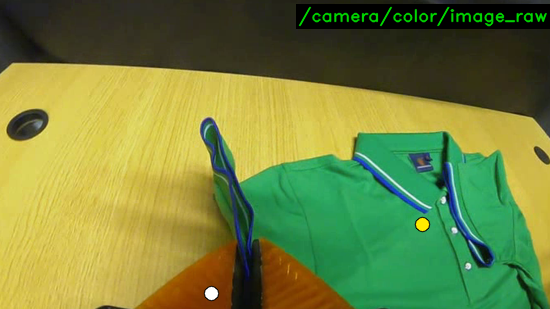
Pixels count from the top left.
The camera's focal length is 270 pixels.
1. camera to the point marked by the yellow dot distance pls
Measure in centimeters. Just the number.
22
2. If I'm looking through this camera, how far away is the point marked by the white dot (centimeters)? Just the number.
8
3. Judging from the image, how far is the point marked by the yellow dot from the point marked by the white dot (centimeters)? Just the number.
22
